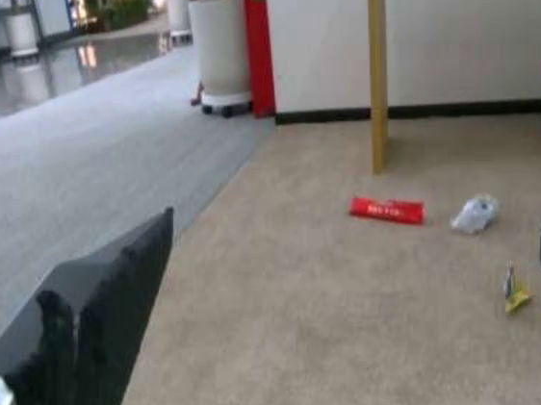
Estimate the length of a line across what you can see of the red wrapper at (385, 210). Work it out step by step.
True size ~ 21.3 cm
Edges: (351, 207), (423, 214)
Size in pixels = sqrt((423 - 351)**2 + (214 - 207)**2) = 72 px
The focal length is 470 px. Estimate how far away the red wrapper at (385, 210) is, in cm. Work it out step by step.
Depth = focal length * true size / size in pixels = 470 * 21.3 / 72 = 139.0 cm
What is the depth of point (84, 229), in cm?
154.4
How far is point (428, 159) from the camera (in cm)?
172.2
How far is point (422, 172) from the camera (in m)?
1.621
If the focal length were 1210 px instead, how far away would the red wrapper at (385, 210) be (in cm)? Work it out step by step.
Depth = focal length * true size / size in pixels = 1210 * 21.3 / 72 = 358.0 cm
